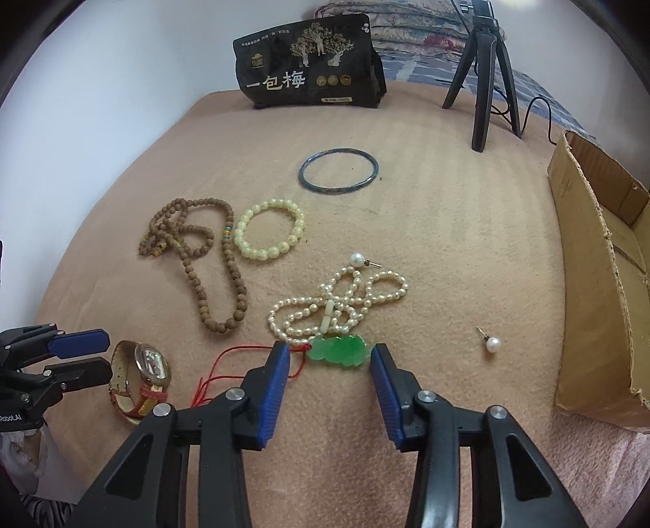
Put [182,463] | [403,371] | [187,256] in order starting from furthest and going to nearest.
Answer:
[187,256], [403,371], [182,463]

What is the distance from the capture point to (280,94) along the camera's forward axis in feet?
1.020

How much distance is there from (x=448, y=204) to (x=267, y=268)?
14.2 cm

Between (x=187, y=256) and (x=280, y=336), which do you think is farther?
(x=187, y=256)

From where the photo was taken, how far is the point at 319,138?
24.6cm

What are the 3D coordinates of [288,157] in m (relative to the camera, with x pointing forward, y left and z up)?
(0.233, 0.039, 0.129)

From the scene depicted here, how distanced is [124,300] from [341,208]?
0.211 metres

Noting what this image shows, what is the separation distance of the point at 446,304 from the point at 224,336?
134 mm

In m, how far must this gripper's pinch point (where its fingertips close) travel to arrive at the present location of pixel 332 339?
0.007

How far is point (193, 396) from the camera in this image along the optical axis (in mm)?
126

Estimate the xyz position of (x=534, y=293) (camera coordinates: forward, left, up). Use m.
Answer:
(0.121, -0.136, -0.007)

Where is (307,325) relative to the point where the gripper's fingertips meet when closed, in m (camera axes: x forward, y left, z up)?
(0.009, 0.012, 0.012)

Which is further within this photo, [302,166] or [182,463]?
[302,166]

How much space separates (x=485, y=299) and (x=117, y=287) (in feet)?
1.020

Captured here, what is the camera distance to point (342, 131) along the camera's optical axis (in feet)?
0.820

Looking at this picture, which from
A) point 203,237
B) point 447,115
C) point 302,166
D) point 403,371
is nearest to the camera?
point 403,371

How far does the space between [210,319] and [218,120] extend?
0.403 metres

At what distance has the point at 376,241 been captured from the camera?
161 mm

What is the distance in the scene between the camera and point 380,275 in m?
0.144

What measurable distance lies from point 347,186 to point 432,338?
0.438 feet

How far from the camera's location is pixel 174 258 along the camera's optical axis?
0.613ft

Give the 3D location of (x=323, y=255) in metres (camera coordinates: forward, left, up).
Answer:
(0.161, 0.002, 0.017)

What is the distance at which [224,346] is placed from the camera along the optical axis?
13.9 centimetres

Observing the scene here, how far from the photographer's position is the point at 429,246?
0.499 ft

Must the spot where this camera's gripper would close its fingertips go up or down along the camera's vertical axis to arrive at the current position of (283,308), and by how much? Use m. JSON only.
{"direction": "up", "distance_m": 0.022}

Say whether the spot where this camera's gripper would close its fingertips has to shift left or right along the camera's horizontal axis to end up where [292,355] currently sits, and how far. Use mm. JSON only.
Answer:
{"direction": "left", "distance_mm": 19}

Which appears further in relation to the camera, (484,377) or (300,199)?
(300,199)
